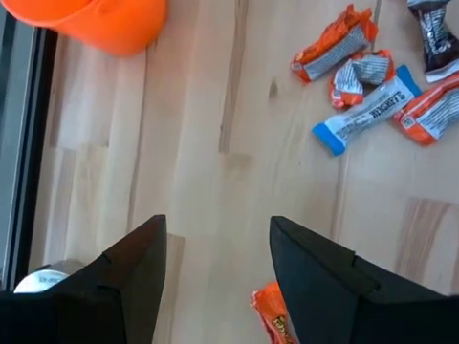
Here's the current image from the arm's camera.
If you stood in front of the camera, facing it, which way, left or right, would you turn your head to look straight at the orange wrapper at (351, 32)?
Left
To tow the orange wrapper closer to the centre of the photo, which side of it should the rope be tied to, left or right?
Left
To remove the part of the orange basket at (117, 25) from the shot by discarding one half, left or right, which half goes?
Left
